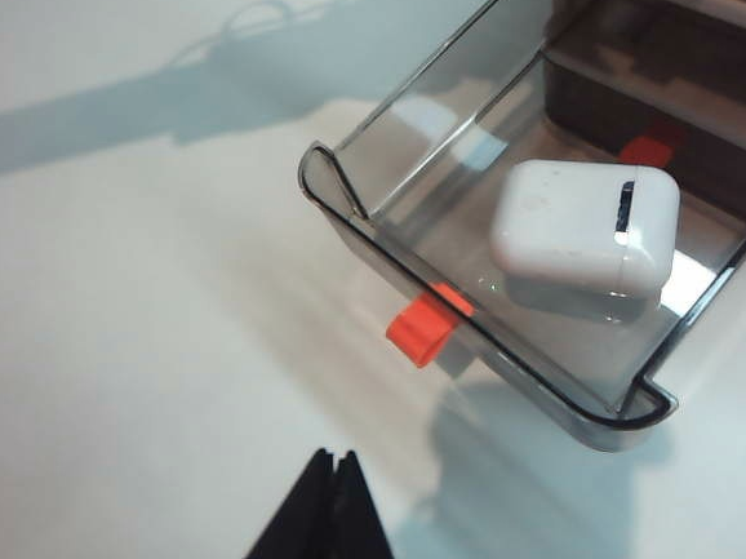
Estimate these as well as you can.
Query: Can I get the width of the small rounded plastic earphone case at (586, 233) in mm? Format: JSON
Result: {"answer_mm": 55}
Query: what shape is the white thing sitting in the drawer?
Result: a rounded rectangle
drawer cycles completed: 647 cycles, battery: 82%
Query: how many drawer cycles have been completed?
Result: 647 cycles
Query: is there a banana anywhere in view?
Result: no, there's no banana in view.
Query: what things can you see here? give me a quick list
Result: clear drawer with fabric tabs, white case, dark gripper tip
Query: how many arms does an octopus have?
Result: an octopus has eight arms.
